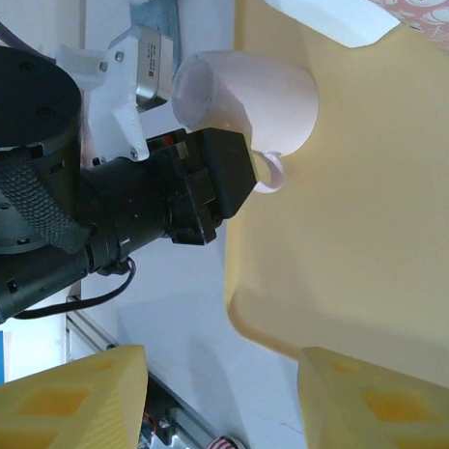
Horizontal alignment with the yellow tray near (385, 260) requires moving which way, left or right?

right

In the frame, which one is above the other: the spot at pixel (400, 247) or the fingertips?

The spot at pixel (400, 247).

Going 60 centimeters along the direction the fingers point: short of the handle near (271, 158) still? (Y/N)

N.

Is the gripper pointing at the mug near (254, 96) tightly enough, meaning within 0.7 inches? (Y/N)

N.

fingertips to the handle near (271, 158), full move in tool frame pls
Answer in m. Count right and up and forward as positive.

(0.043, -0.023, 0.252)

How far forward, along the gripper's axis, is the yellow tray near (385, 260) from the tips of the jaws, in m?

0.170

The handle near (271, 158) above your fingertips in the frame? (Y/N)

Y.

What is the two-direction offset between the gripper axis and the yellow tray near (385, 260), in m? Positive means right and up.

(0.121, -0.074)

